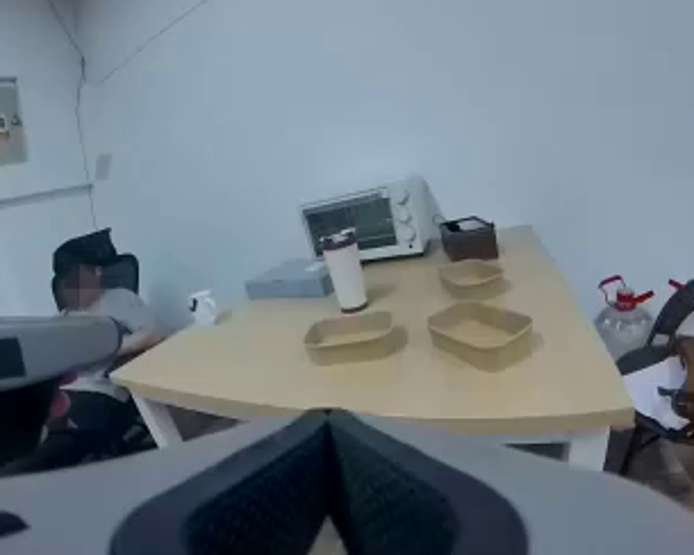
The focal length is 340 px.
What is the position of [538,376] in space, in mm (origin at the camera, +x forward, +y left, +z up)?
(432, -257, -137)

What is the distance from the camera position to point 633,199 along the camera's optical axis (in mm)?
997

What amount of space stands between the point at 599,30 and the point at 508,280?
3.182 ft

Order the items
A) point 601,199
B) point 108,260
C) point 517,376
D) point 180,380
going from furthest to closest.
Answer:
point 108,260 → point 601,199 → point 180,380 → point 517,376

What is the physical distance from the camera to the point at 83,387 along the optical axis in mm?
1002

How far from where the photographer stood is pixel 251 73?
54.49 inches

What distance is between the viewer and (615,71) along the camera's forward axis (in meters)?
0.883

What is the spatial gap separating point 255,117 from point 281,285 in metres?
0.883

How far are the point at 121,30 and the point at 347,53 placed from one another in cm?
161.6

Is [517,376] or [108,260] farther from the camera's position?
[108,260]

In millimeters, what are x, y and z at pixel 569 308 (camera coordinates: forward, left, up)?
(564, -399, -61)

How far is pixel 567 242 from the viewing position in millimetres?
1136

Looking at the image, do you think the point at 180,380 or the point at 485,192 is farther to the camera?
the point at 485,192

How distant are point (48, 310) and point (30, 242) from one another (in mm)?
444

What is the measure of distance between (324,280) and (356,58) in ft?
2.965

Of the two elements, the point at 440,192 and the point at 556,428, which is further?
the point at 440,192

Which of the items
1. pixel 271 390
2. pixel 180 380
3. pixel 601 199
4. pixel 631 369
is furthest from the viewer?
pixel 601 199

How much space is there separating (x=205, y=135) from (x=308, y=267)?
101.7cm

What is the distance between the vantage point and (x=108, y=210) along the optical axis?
208.3 centimetres

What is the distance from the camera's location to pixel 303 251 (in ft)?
5.161

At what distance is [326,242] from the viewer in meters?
0.781

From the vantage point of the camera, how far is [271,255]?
1653 mm

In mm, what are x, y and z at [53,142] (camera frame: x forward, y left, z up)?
(1728, 1949, 861)
